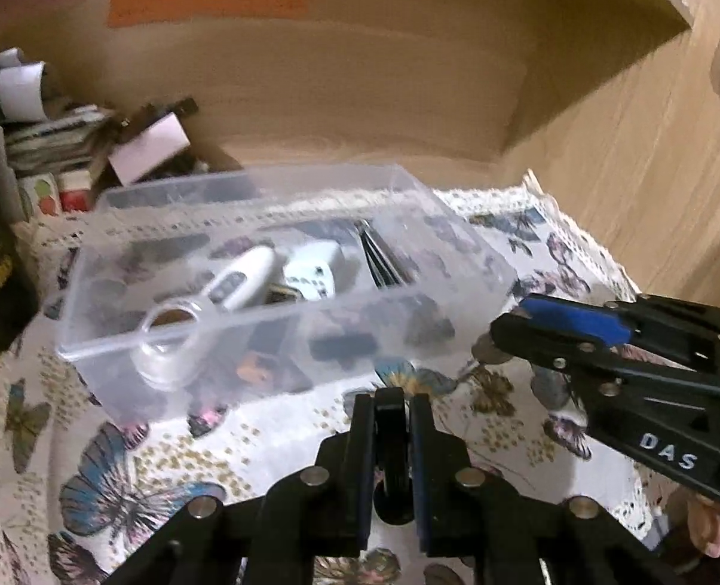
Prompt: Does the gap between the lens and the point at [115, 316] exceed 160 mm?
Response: Yes.

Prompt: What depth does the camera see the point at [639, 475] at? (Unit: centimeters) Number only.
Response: 18.2

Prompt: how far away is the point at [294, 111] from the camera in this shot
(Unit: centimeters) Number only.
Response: 36.7

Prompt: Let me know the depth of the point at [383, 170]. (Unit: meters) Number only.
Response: 0.313

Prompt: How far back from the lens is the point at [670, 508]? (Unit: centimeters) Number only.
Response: 16.0

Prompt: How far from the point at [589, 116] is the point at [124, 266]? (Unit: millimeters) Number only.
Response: 515

